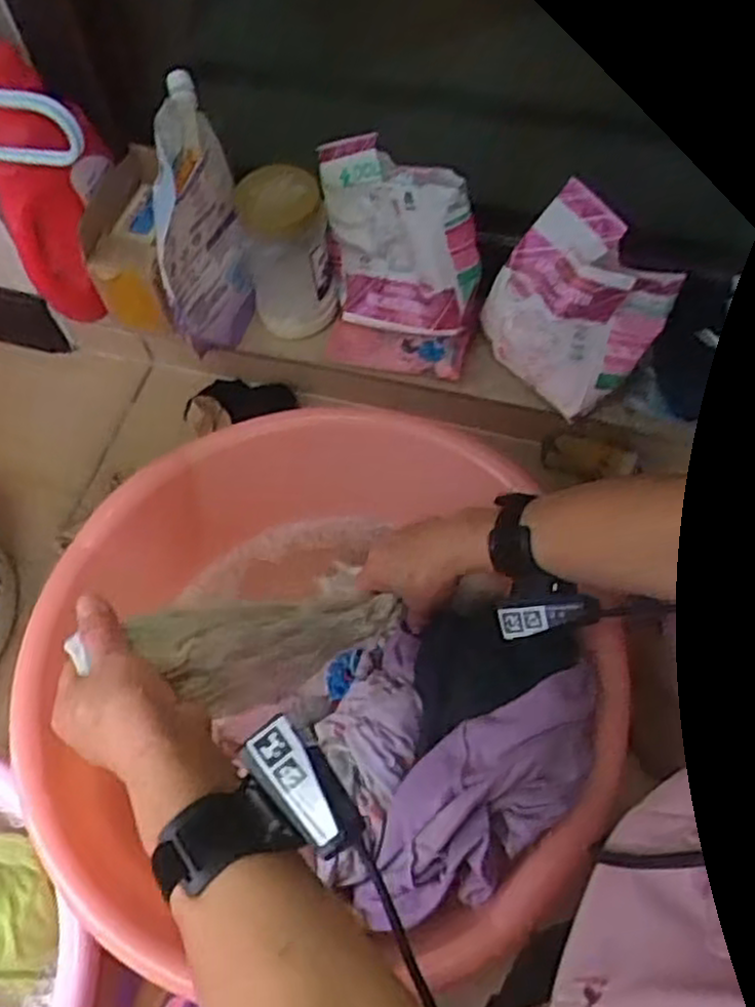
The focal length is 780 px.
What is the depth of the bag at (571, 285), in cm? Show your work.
Opposite edges: (622, 220), (499, 363)
Real size ≈ 20.1 cm
Size in pixels = √((622 - 499)² + (363 - 220)²) = 189 px
Distance = focal length × real size / size in pixels = 780 × 20.1 / 189 = 83.0 cm
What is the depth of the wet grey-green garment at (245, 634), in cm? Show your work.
Opposite edges: (140, 657), (398, 600)
Real size ≈ 19.4 cm
Size in pixels = √((398 - 140)² + (657 - 600)²) = 264 px
Distance = focal length × real size / size in pixels = 780 × 19.4 / 264 = 57.3 cm
